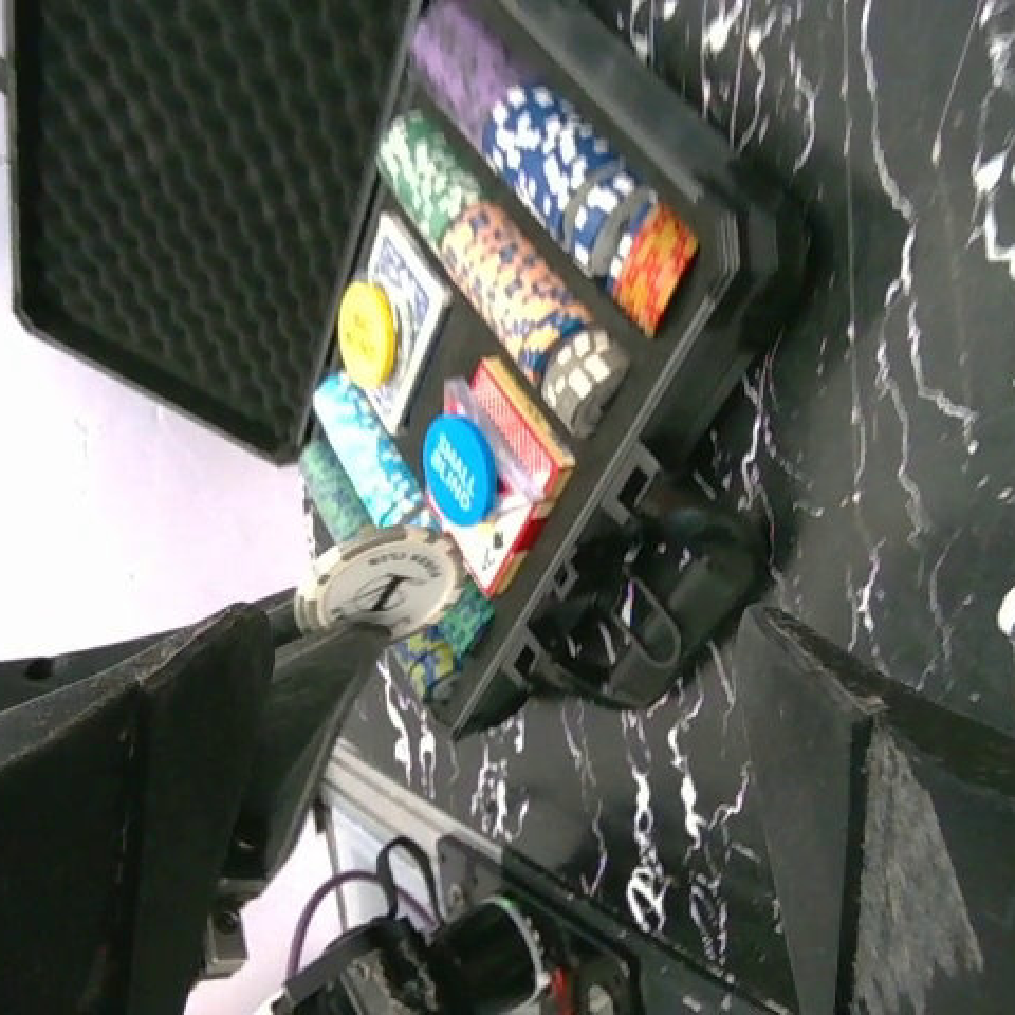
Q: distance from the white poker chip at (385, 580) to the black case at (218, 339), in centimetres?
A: 41.3
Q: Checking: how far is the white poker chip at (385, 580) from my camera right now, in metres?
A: 0.221
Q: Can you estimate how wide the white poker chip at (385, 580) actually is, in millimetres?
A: 37
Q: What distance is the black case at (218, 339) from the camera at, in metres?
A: 0.577
